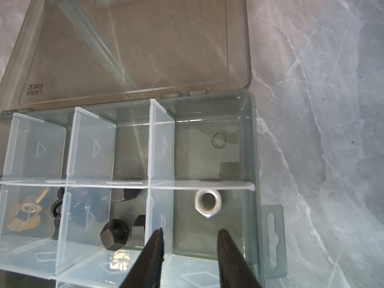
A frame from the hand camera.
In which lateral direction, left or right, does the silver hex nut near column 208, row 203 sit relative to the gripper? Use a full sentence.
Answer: Horizontally, the silver hex nut near column 208, row 203 is offset from the gripper to the right.
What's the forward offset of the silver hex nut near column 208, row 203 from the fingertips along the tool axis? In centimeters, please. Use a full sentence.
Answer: The remaining forward travel before the fingers are even with the silver hex nut near column 208, row 203 is 5.8 centimeters.
